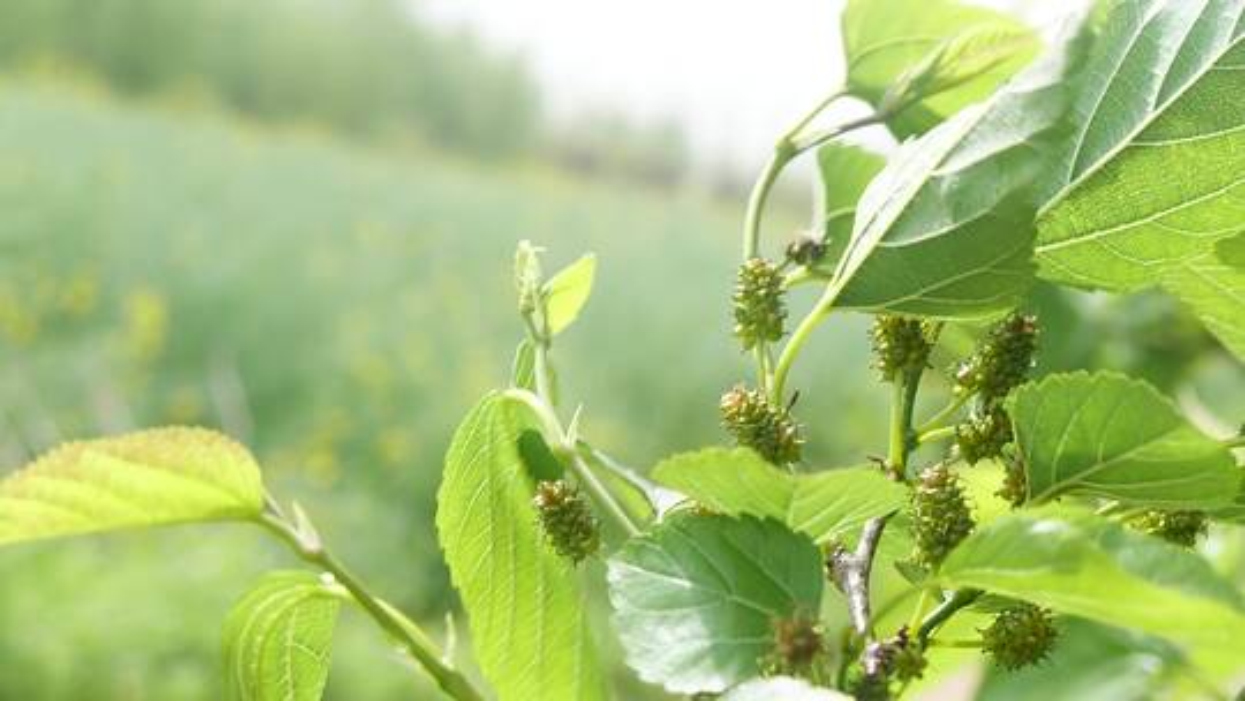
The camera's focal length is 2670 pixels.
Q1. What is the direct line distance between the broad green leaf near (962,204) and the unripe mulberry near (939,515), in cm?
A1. 5.2 cm

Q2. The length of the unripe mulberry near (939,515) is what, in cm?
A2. 1.7 cm

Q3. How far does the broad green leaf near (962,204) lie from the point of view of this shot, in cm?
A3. 44.1 cm

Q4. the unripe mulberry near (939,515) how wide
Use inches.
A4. 0.4 in

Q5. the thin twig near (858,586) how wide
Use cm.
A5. 0.6 cm

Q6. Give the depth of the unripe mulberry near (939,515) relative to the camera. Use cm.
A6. 44.2 cm

